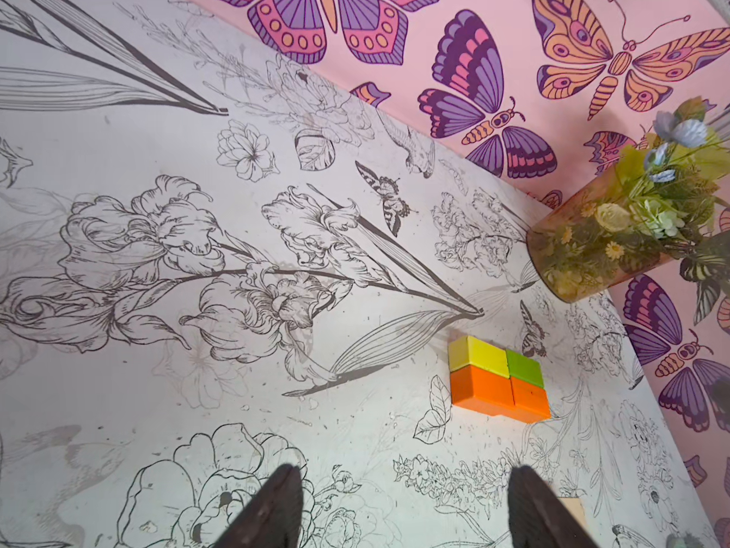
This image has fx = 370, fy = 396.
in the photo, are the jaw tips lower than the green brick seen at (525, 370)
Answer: Yes.
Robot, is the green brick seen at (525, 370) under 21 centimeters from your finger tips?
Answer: no
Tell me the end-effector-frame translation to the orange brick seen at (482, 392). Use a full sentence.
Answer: The fingertips will meet the orange brick seen at (482, 392) after a gripper-frame move of 6.9 centimeters right, 15.9 centimeters down and 20.2 centimeters forward.
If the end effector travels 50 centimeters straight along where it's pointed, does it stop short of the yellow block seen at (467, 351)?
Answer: no
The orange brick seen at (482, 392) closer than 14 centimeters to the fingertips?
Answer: no
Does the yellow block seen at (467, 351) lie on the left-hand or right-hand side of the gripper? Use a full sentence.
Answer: To bring the tool in line with the yellow block seen at (467, 351), nudge it right.
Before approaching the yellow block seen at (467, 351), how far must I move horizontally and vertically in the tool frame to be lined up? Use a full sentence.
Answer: In the gripper's frame, pointing the fingers straight at the yellow block seen at (467, 351) calls for a shift of 5.8 centimeters right and 13.7 centimeters down.
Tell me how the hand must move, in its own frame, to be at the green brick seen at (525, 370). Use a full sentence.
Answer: The TCP reaches the green brick seen at (525, 370) after a tool-frame translation of 13.1 centimeters right, 18.2 centimeters down and 26.0 centimeters forward.
